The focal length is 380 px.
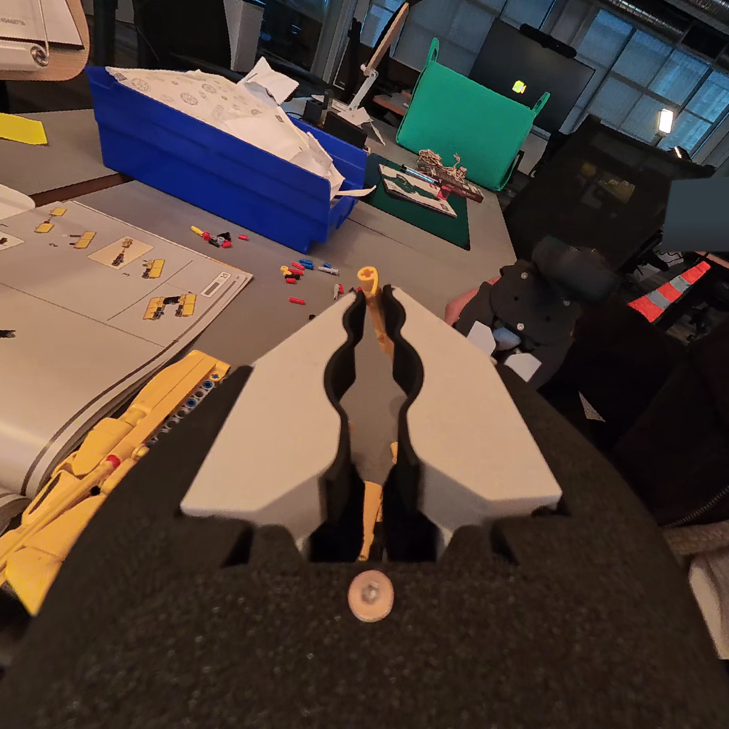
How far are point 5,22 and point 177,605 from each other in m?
0.402

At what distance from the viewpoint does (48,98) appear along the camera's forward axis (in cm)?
193.2

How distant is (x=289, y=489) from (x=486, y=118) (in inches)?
54.41

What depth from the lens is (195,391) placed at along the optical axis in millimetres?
229

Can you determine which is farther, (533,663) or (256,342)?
(256,342)

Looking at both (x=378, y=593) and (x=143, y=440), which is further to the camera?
(x=143, y=440)

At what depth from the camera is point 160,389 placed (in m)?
0.219

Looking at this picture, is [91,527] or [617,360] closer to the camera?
[91,527]

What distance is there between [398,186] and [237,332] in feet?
2.200

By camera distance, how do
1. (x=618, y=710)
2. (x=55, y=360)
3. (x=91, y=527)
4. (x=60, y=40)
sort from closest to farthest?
(x=618, y=710) < (x=91, y=527) < (x=55, y=360) < (x=60, y=40)

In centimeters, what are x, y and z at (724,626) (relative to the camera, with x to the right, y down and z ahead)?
(24.3, 17.4, 26.8)

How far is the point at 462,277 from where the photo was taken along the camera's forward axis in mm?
609

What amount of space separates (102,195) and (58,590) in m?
0.479

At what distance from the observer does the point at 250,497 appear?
6.9 cm

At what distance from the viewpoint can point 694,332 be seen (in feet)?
9.785

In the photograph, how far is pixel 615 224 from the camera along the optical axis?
40.37 inches

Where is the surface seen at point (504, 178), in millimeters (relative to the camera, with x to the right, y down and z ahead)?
(481, -645, 1241)

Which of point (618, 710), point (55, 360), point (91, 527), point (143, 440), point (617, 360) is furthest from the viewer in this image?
point (617, 360)

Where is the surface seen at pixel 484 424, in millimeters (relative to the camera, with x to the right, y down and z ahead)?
(25, 12, 80)

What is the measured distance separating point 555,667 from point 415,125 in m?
1.427

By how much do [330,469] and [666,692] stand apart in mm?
51

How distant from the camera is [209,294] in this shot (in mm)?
360

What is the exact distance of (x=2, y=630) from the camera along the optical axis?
0.143 m
